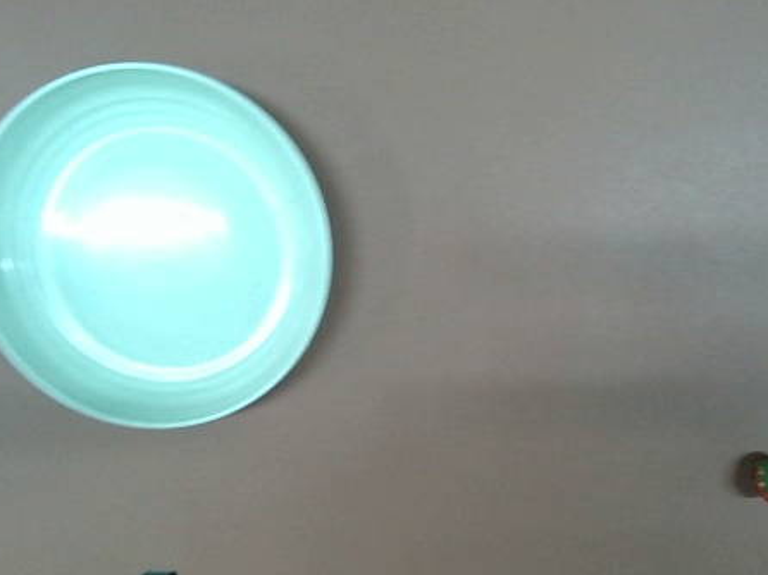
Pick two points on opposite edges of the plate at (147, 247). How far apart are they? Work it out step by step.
Real size ≈ 19.8 cm
Opposite edges: (146, 64), (146, 426)
Apparent size = 426 − 64 = 362 px
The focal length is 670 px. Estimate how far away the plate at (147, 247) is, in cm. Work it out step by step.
Distance from the camera = focal length × real size ÷ apparent size = 670 × 19.8 ÷ 362 = 36.6 cm
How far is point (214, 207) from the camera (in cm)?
38.2
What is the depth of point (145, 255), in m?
0.386
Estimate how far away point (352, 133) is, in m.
0.384
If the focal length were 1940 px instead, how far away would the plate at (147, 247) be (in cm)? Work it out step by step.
Distance from the camera = focal length × real size ÷ apparent size = 1940 × 19.8 ÷ 362 = 106.1 cm
